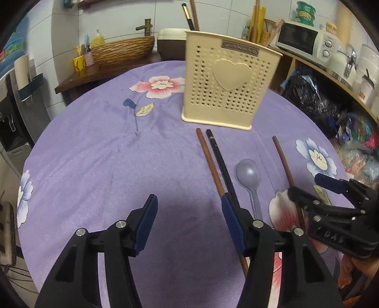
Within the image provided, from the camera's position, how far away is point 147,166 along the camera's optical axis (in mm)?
180

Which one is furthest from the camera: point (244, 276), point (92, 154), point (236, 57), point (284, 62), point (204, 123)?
point (284, 62)

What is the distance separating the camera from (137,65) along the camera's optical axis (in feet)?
1.821

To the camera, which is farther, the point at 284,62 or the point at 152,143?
the point at 284,62

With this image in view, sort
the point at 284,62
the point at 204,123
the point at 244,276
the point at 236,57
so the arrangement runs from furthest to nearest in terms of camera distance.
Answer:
the point at 284,62 > the point at 204,123 > the point at 236,57 > the point at 244,276

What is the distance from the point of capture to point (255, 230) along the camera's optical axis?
0.069 meters

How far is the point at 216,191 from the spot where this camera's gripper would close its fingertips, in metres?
0.047

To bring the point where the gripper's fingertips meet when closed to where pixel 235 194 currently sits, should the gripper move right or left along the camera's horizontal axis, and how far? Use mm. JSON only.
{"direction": "right", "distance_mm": 53}

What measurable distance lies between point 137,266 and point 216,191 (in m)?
0.122

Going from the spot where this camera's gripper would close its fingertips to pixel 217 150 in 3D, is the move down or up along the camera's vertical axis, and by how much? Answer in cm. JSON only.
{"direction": "up", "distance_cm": 4.6}

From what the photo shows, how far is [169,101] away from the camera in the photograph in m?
0.292

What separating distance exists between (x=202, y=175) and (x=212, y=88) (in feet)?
0.428

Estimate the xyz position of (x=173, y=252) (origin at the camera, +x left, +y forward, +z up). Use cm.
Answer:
(1.5, 11.8, -8.9)

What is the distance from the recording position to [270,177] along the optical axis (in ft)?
0.611

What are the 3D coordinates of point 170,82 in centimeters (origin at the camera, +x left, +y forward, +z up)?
(5.4, 37.0, 21.9)

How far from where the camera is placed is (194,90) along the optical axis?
20.4 cm

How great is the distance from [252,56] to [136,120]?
0.214m

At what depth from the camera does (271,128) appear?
0.270m

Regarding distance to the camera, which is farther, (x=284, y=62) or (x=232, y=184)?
(x=284, y=62)

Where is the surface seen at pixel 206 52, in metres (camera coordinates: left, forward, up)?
(-0.022, 0.156, 0.143)

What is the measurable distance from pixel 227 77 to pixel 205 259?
22.6 cm

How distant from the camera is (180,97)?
308 millimetres

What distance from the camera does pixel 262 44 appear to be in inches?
26.95

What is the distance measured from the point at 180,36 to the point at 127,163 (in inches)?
25.12

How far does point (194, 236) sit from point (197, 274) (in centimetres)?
4.0

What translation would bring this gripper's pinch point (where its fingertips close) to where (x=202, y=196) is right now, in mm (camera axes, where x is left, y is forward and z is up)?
(-15, 30, -8)

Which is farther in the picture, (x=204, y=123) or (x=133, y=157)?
(x=204, y=123)
